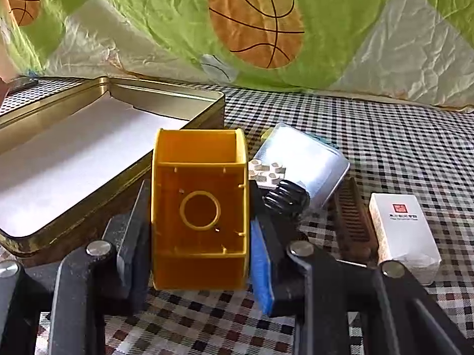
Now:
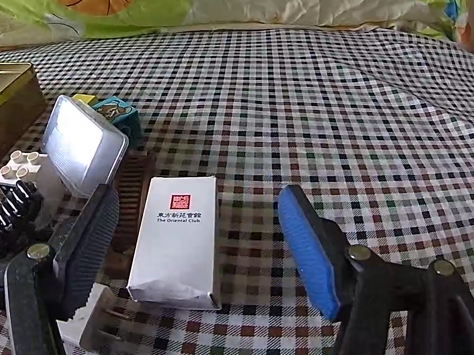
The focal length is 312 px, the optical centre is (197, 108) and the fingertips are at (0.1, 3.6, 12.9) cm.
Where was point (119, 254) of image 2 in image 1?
[362, 243]
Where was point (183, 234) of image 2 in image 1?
[410, 227]
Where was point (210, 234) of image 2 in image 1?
[427, 227]
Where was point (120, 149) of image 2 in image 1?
[344, 170]
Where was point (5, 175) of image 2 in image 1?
[254, 177]
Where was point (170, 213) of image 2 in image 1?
[397, 214]
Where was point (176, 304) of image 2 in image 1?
[418, 271]
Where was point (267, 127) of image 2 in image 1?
[420, 174]
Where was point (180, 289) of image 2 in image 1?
[422, 259]
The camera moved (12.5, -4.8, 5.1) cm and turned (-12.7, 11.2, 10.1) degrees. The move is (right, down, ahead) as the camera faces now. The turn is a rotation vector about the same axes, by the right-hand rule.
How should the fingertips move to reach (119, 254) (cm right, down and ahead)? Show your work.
Same point in image 1: (362, 243)
Lens distortion: too large to triangulate
Depth by eye ~ 15.3 cm
Right of the camera ~ -4.3 cm
Down from the camera ~ 8.0 cm
Offset = (right, down, depth) - fingertips = (-4.3, 8.0, 15.3) - (0.1, 3.6, 12.9) = (-4.4, 4.4, 2.4) cm
Between the fingers? no
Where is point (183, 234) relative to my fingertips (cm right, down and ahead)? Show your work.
Same point in image 1: (410, 227)
Lens distortion: too large to triangulate
Depth by eye ~ 15.0 cm
Right of the camera ~ -0.7 cm
Down from the camera ~ 6.4 cm
Offset = (right, down, depth) - fingertips = (-0.7, 6.4, 15.0) - (0.1, 3.6, 12.9) = (-0.8, 2.8, 2.1) cm
Between the fingers? no
